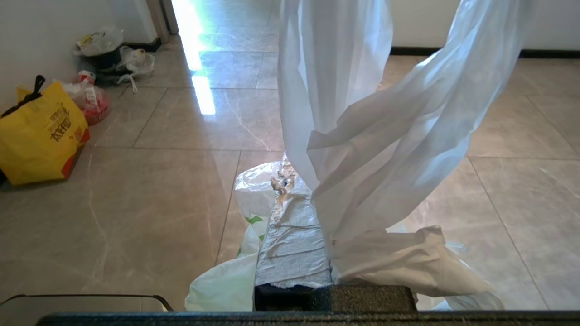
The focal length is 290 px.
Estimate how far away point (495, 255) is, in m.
0.817
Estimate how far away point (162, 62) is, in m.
1.567
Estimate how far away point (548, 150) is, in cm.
112.1
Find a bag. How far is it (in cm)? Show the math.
Pixel: (43, 126)
Edge pixels: (44, 89), (44, 180)
Apparent size = 180 − 89 = 91 px
Real size ≈ 29.4 cm
Depth = focal length × real size ÷ apparent size = 290 × 29.4 ÷ 91 = 93.7 cm
